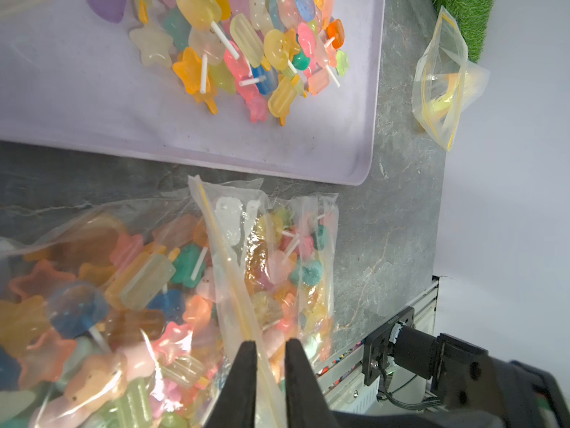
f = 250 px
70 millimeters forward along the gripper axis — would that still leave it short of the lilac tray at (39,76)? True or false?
false

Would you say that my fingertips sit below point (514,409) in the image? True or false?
False.

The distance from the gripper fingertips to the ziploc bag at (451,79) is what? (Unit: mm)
I estimate 420 millimeters.

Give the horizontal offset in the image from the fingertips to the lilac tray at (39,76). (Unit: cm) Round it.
9 centimeters left, more or less.

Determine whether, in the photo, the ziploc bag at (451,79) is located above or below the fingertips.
The ziploc bag at (451,79) appears above the fingertips in the photo.

